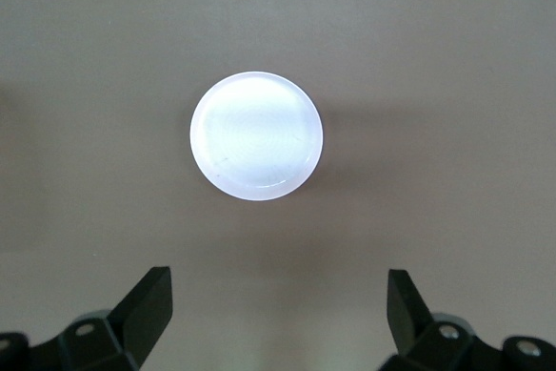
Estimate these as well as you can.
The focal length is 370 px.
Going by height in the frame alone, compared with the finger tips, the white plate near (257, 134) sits higher.
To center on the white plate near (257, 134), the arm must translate left.
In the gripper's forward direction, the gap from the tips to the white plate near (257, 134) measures 37.0cm.
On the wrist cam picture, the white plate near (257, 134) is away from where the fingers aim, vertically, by 3.0cm up.
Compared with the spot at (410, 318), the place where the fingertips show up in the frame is higher.
